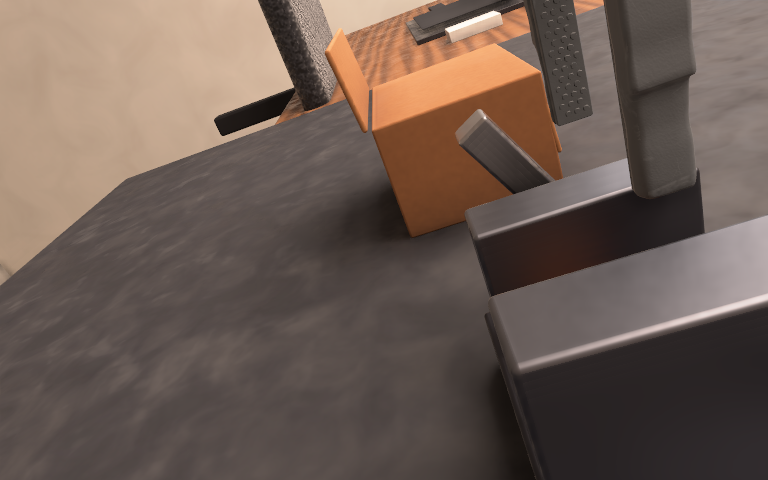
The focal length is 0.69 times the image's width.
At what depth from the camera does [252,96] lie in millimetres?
3251

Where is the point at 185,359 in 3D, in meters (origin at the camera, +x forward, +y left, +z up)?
(0.368, 0.137, -0.082)

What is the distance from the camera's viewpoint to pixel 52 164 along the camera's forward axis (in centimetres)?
342.3

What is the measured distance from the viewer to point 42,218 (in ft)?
11.784

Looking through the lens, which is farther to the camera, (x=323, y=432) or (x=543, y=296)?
(x=323, y=432)

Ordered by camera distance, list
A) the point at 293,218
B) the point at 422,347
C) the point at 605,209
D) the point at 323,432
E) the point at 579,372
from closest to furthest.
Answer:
the point at 579,372, the point at 605,209, the point at 323,432, the point at 422,347, the point at 293,218

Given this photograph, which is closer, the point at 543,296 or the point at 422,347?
the point at 543,296

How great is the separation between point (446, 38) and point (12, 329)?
4.262ft

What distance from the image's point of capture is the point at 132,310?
473 millimetres

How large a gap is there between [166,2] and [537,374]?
11.297 ft

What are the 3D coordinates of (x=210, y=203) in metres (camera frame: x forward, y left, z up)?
(0.685, 0.223, 0.047)

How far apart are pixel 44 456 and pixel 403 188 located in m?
0.286

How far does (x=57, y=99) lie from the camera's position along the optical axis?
3239 millimetres

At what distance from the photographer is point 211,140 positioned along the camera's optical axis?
3.370 meters

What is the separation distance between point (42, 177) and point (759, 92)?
395.4 cm

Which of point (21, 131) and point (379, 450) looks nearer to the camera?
point (379, 450)

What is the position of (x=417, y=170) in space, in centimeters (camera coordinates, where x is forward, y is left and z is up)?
(38.3, -2.4, 5.0)

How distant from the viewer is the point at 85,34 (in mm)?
3076

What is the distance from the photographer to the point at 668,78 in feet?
0.494

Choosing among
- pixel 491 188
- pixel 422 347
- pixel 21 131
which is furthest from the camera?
pixel 21 131

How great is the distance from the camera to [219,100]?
3.258m

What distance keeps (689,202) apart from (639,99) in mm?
52

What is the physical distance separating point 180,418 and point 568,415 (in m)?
0.264
